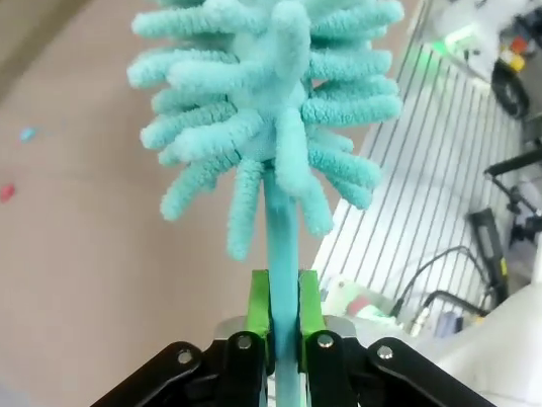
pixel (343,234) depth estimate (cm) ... 60.5
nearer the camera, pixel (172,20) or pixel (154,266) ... pixel (172,20)
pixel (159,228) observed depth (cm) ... 37.8
